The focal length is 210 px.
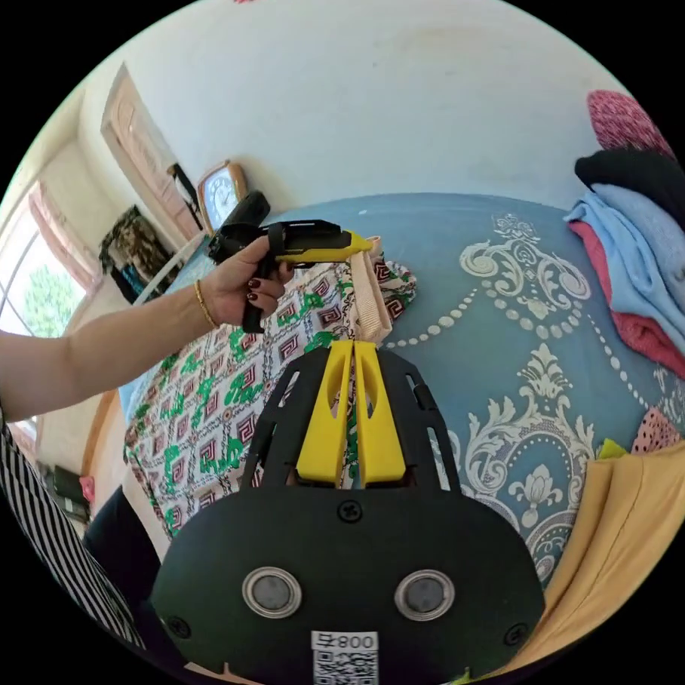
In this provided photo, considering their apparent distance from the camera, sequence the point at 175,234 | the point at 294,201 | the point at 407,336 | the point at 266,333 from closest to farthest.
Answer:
1. the point at 407,336
2. the point at 266,333
3. the point at 294,201
4. the point at 175,234

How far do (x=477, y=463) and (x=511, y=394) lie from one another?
89 mm

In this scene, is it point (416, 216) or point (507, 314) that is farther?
point (416, 216)

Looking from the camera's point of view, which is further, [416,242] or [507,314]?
[416,242]

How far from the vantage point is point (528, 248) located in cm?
29.7

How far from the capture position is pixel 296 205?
2.696 ft

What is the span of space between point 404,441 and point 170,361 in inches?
27.05

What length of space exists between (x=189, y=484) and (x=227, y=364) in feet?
0.796

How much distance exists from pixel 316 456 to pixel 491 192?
77.3cm

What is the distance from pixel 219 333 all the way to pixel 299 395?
486 mm

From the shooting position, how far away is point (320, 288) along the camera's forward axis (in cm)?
42.2

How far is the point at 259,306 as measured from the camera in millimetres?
228

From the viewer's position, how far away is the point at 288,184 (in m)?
0.743

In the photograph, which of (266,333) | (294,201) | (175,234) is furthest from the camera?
(175,234)

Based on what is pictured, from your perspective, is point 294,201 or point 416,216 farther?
point 294,201

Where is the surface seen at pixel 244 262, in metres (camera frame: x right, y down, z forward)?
(-0.105, -0.086, 0.205)

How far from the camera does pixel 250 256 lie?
0.666 feet

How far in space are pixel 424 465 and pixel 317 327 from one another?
316mm

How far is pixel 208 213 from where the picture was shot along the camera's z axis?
950 mm

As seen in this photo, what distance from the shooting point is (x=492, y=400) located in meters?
0.197

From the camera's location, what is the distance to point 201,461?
0.922 ft

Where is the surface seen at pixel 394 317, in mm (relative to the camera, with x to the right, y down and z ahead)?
(78, -37, 310)

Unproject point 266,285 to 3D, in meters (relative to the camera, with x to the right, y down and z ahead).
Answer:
(-0.085, -0.064, 0.225)
